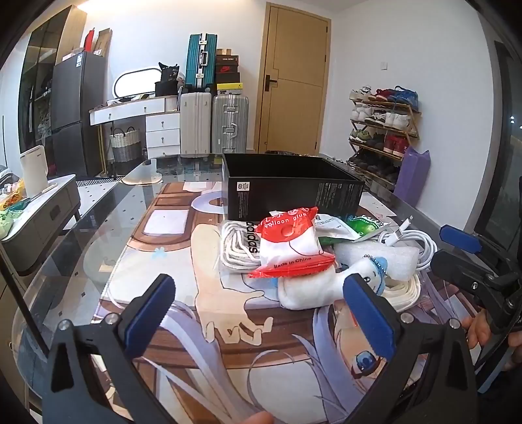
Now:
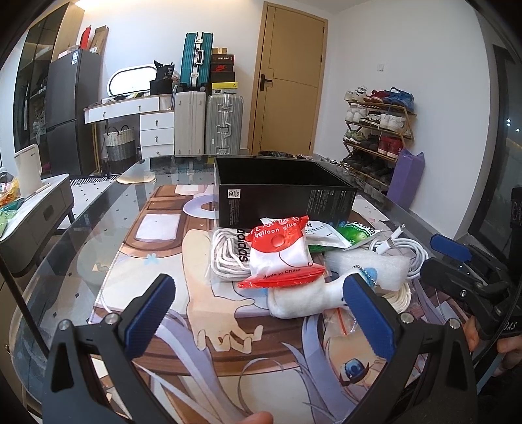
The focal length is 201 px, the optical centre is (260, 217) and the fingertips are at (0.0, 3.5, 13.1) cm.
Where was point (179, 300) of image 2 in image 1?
[187, 292]
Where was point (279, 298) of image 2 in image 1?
[290, 289]
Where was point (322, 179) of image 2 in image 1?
[329, 174]
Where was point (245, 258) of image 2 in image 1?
[254, 250]
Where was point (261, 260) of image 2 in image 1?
[271, 249]
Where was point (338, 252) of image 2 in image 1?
[347, 244]
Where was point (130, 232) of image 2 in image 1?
[137, 227]
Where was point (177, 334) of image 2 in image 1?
[185, 326]
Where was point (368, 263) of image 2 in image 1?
[378, 253]
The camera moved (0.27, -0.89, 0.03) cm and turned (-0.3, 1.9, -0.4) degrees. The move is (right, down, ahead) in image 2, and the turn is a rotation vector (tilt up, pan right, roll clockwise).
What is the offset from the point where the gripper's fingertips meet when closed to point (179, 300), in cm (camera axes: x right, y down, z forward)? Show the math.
Match in image 1: (187, 292)
Lens distortion: too large to triangulate
Depth by eye ≈ 15.5 cm
Right of the camera ≈ -7.0 cm
Down from the camera ≈ 7.3 cm
From the fingertips = (right, down, depth) - fingertips = (-7.0, 7.3, 15.5) - (0.0, 3.5, 13.1) = (-7.0, 3.8, 2.4) cm
Between the fingers? no
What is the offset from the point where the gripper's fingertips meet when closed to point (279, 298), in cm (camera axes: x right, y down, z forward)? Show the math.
Match in image 1: (290, 289)
Lens distortion: too large to triangulate
Depth by eye ≈ 14.2 cm
Right of the camera ≈ 1.5 cm
Down from the camera ≈ 6.2 cm
From the fingertips = (right, down, depth) - fingertips = (1.5, 6.2, 14.2) - (0.0, 3.5, 13.1) = (1.5, 2.7, 1.1) cm
Between the fingers? no
